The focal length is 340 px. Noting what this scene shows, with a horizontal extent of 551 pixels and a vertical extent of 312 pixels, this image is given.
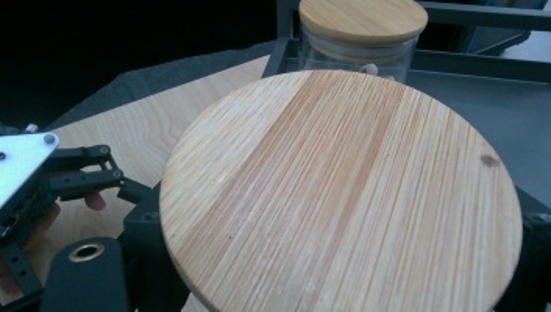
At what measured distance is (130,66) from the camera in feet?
4.566

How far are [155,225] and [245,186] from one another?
2.0cm

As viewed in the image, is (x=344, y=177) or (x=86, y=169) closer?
(x=344, y=177)

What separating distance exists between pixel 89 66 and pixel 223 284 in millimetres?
1450

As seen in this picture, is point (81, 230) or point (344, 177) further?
point (81, 230)

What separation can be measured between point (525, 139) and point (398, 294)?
0.712 ft

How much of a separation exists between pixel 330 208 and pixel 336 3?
0.124m

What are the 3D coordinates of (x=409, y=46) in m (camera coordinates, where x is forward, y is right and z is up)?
(0.151, 0.061, 0.050)

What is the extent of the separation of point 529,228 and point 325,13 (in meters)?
0.121

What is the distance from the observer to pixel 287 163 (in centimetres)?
7.5

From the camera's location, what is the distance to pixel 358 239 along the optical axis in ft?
0.205

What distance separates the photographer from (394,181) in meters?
0.071

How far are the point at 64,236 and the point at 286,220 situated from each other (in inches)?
12.74

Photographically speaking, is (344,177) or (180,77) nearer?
(344,177)

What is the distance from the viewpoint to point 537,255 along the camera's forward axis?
6.7 cm

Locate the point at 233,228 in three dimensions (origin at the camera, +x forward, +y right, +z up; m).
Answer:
(0.065, -0.008, -0.014)

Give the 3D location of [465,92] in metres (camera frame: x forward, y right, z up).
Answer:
(0.252, 0.147, 0.049)

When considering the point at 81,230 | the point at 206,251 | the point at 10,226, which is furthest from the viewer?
the point at 81,230

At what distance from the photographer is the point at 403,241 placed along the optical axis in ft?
0.203

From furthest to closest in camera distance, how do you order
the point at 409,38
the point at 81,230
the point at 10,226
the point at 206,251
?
the point at 81,230 > the point at 10,226 > the point at 409,38 > the point at 206,251

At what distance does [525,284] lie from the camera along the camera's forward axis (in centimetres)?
6.9

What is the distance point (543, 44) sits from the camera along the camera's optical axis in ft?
5.370

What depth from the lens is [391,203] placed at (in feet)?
0.221
